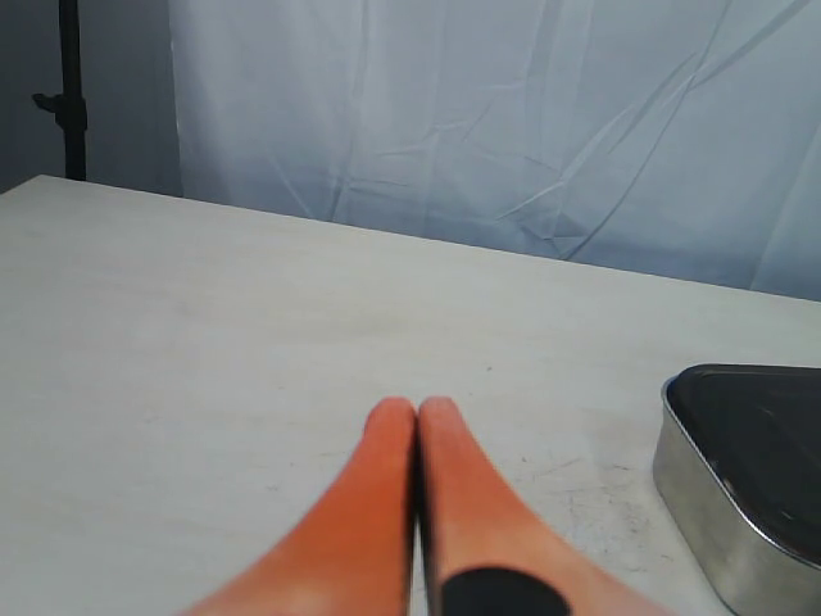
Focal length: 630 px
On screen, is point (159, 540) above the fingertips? no
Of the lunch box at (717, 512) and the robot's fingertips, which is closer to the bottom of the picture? the lunch box at (717, 512)
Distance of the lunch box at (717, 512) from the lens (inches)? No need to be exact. about 13 inches
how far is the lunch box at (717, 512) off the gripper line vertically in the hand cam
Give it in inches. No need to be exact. 6 inches down
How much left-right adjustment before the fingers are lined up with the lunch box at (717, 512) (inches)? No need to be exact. 6 inches right
